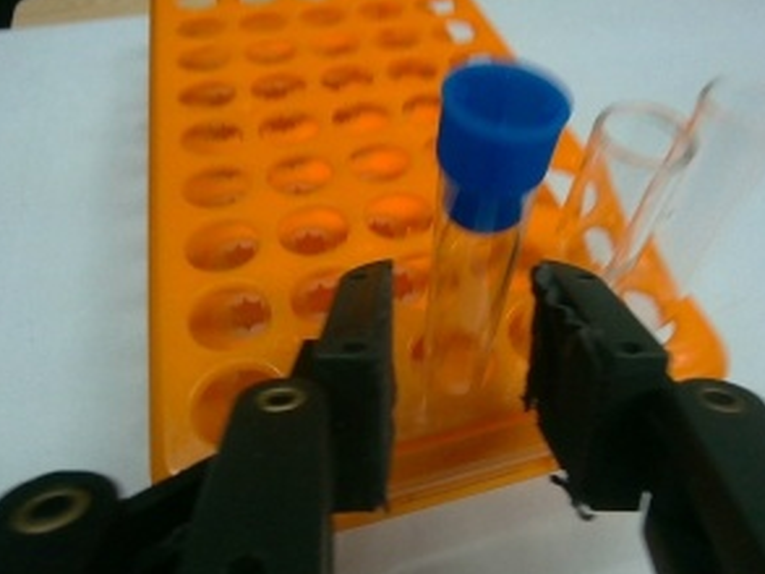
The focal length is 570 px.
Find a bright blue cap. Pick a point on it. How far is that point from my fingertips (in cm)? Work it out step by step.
Where the fingertips would meet: at (465, 324), depth ≈ 11.2 cm
Bright blue cap: at (507, 105), depth ≈ 6.6 cm
Forward = object depth − fingertip depth = 6.6 − 11.2 = -4.6 cm
Right of the fingertips ≈ 0.1 cm
Down from the fingertips ≈ -2.8 cm
Total distance = √(forward² + right² + down²) = √((-4.6)² + 0.1² + (-2.8)²) = 5.4 cm
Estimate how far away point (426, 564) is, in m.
0.138
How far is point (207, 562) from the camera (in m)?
0.049
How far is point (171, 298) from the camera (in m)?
0.129
